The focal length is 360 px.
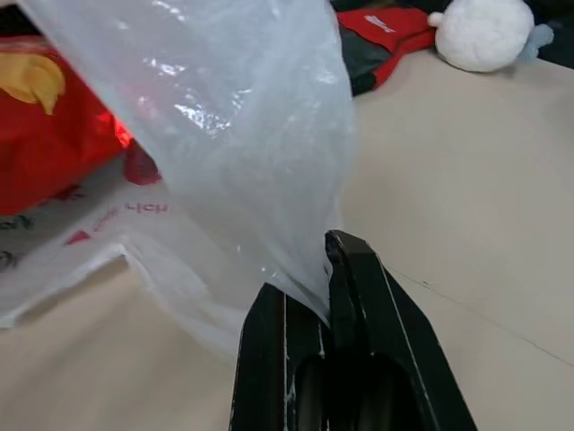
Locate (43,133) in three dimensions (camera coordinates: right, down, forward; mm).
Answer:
(-87, -30, 128)

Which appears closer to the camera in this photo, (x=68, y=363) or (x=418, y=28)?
(x=68, y=363)

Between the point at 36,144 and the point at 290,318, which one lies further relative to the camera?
the point at 36,144

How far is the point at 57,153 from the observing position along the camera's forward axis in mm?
133

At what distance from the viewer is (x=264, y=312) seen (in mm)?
64

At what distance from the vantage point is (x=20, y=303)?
0.525 ft

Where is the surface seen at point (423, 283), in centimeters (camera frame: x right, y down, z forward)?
(8.1, 3.9, 20.0)

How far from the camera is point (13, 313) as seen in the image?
0.519 ft

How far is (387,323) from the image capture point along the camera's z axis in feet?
0.200

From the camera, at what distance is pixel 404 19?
14.45 inches

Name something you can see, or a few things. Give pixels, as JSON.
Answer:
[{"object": "bag", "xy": [243, 118]}]

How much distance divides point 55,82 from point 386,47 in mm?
290

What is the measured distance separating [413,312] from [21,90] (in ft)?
0.475

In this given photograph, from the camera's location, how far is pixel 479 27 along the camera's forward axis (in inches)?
13.54

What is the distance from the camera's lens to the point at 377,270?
0.230 feet

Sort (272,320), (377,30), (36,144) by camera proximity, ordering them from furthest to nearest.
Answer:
(377,30) > (36,144) > (272,320)

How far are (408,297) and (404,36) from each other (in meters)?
0.359

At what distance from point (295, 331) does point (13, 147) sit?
12.0 centimetres
